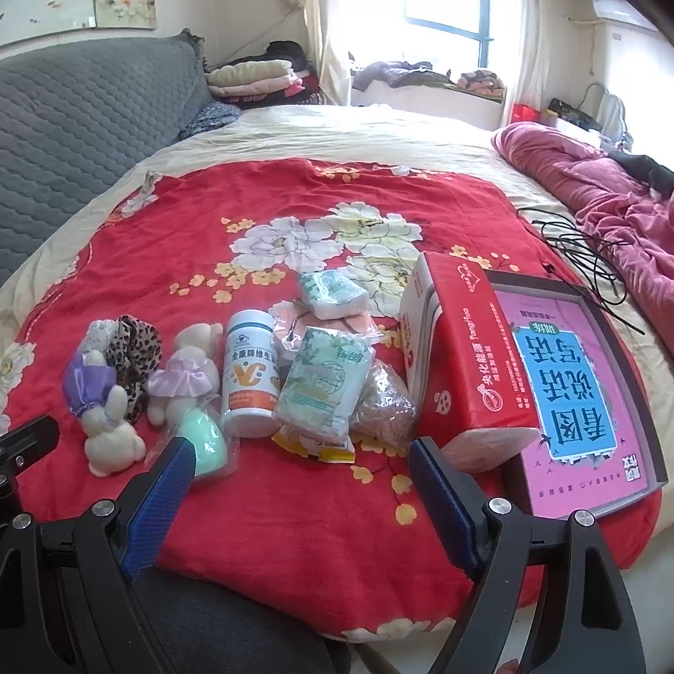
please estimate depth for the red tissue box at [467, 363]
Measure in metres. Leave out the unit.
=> 0.195
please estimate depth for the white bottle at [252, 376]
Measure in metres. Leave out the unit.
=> 0.247
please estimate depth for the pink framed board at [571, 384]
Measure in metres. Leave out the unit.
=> 0.264
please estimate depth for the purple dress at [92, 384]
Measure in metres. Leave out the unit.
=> 0.211
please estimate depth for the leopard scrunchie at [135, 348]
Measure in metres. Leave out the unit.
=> 0.247
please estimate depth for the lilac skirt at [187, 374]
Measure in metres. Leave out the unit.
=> 0.253
